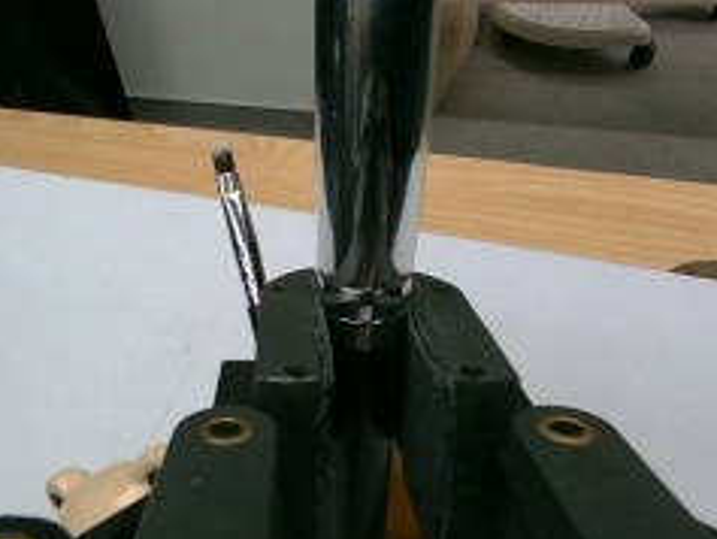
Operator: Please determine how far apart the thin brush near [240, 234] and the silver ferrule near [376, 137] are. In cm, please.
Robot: ~6.2 cm
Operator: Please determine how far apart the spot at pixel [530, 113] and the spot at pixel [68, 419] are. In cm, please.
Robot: ~148.5 cm
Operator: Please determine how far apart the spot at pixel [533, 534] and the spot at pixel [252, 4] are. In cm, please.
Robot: ~147.9 cm
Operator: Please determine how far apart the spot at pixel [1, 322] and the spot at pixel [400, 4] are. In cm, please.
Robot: ~28.1 cm
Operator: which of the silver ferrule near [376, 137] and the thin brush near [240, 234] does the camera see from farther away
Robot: the thin brush
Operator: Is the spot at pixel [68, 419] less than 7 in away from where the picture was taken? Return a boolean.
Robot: false
